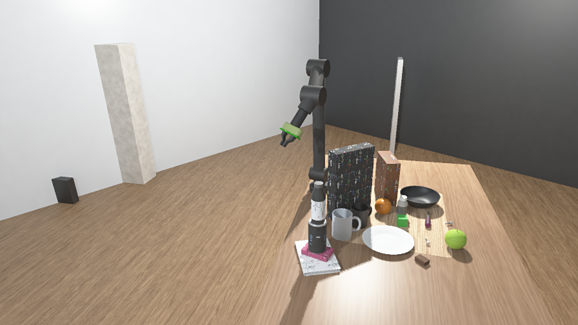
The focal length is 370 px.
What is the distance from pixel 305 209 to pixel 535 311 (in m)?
0.91

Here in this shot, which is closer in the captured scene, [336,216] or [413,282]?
[413,282]

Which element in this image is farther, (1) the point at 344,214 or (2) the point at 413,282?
(1) the point at 344,214

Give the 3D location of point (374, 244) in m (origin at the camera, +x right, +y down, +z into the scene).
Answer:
(0.331, 0.316, 1.415)

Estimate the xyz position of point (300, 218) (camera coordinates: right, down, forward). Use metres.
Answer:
(0.052, 0.247, 1.604)

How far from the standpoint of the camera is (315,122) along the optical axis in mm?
1677

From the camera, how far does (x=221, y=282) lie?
2.56m

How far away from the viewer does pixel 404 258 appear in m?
1.34

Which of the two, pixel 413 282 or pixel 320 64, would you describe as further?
pixel 320 64

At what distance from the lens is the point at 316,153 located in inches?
68.62

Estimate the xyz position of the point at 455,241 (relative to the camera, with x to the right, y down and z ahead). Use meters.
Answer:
(0.612, 0.291, 1.349)

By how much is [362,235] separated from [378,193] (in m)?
0.36

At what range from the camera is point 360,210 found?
5.138 feet

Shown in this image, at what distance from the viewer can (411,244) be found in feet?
4.57

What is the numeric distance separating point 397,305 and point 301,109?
770mm

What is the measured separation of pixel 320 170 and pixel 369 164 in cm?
29.1

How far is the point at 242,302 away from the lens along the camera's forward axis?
2.38 m

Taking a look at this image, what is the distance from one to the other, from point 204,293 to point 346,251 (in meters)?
1.44

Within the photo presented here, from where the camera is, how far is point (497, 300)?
1137 millimetres

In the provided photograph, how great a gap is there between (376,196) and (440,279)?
59.8 centimetres

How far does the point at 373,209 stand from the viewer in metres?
1.66
